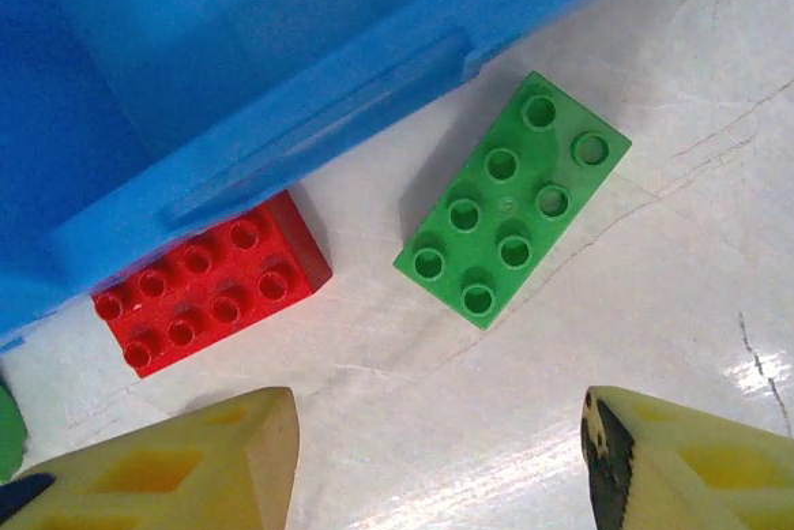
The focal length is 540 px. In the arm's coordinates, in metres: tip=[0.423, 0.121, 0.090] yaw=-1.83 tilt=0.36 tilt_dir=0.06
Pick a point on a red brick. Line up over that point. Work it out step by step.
Red brick: at (211, 281)
Going straight down, the gripper lands at: (458, 323)
Offset right in the picture: about -0.071 m
Offset up in the picture: about 0.008 m
Picture right, in the arm's axes = (cos(yaw), sin(yaw)) = (cos(-1.83), sin(-1.83)) = (-0.256, -0.967)
Picture up, in the arm's axes = (-sin(yaw), cos(yaw)) = (0.967, -0.256)
Move = offset right * picture right + offset up * picture up = -0.071 * (-0.256, -0.967) + 0.008 * (0.967, -0.256) = (0.026, 0.067) m
Goal = tip + move = (0.423, 0.121) + (0.026, 0.067) = (0.449, 0.188) m
Length of the move = sqrt(0.026^2 + 0.067^2) = 0.072 m
Already lined up (within 0.02 m)? 0.072 >= 0.02, so no
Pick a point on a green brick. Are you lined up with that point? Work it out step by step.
Green brick: at (514, 202)
Going straight down, the gripper lands at: (458, 323)
Offset right in the picture: about 0.014 m
Offset up in the picture: about 0.032 m
Picture right, in the arm's axes = (cos(yaw), sin(yaw)) = (cos(-1.83), sin(-1.83)) = (-0.256, -0.967)
Picture up, in the arm's axes = (-sin(yaw), cos(yaw)) = (0.967, -0.256)
Move = offset right * picture right + offset up * picture up = 0.014 * (-0.256, -0.967) + 0.032 * (0.967, -0.256) = (0.027, -0.022) m
Goal = tip + move = (0.423, 0.121) + (0.027, -0.022) = (0.450, 0.099) m
Length of the move = sqrt(0.027^2 + (-0.022)^2) = 0.035 m
Lined up (within 0.02 m)? 0.035 >= 0.02, so no
